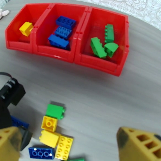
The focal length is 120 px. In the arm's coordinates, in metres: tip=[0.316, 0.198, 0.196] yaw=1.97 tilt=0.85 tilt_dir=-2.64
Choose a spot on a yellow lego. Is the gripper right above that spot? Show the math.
Yellow lego: pixel (26, 28)
Spot straight below the gripper: (81, 125)
Error right in the image ≈ -0.168 m
Error up in the image ≈ 0.296 m
Image right, in the arm's axes = (cos(yaw), sin(yaw)) = (cos(1.97), sin(1.97)) = (-0.389, 0.921)
Image up, in the arm's axes = (-sin(yaw), cos(yaw)) = (-0.921, -0.389)
Move = error right * image right + error up * image up = -0.168 * (-0.389, 0.921) + 0.296 * (-0.921, -0.389) = (-0.207, -0.270) m
Goal = tip + move = (0.316, 0.198) + (-0.207, -0.270) = (0.109, -0.072) m
Length of the move = sqrt((-0.207)^2 + (-0.270)^2) = 0.340 m
Lined up (within 0.02 m)? 0.340 >= 0.02, so no
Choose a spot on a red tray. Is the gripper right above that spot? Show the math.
Red tray: pixel (65, 55)
Spot straight below the gripper: (81, 125)
Error right in the image ≈ -0.030 m
Error up in the image ≈ 0.168 m
Image right, in the arm's axes = (cos(yaw), sin(yaw)) = (cos(1.97), sin(1.97)) = (-0.389, 0.921)
Image up, in the arm's axes = (-sin(yaw), cos(yaw)) = (-0.921, -0.389)
Move = error right * image right + error up * image up = -0.030 * (-0.389, 0.921) + 0.168 * (-0.921, -0.389) = (-0.143, -0.093) m
Goal = tip + move = (0.316, 0.198) + (-0.143, -0.093) = (0.173, 0.105) m
Length of the move = sqrt((-0.143)^2 + (-0.093)^2) = 0.171 m
Lined up (within 0.02 m)? 0.171 >= 0.02, so no
